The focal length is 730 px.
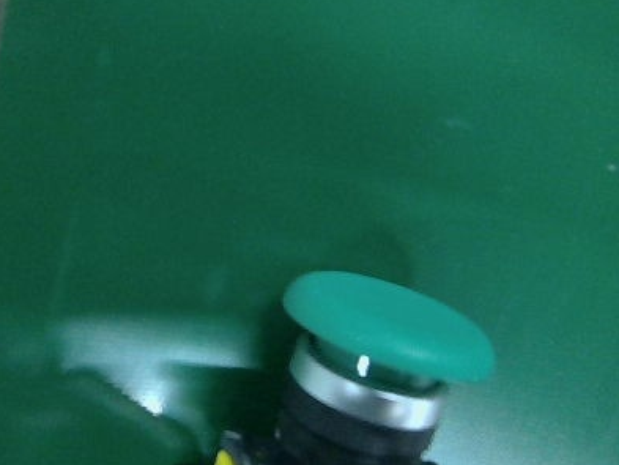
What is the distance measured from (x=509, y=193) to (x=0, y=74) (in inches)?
3.87

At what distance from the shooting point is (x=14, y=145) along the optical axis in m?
0.121

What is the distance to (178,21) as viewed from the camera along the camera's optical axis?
0.126 metres

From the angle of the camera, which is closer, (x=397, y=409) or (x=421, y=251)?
(x=397, y=409)

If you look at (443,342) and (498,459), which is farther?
(498,459)

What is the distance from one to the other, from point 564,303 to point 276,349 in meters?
0.062

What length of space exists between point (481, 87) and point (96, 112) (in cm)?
7.3

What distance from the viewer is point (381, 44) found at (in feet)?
0.453

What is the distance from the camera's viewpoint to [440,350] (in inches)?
4.96

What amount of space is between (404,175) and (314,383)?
1.74 inches

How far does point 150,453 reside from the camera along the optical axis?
138 millimetres

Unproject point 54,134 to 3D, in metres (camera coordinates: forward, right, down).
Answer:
(0.123, -0.044, -0.017)

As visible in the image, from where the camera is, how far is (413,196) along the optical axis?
145mm

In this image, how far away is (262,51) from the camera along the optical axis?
132mm

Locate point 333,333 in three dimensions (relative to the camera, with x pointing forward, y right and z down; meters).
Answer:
(0.126, 0.004, 0.017)

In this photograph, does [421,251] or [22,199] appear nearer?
[22,199]

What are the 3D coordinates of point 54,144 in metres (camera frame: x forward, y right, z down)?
(0.123, -0.044, -0.015)

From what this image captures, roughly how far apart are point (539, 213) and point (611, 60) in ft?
0.109

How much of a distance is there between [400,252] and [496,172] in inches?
0.98

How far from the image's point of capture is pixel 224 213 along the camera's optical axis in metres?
0.135

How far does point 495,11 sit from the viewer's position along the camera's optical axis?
143 mm
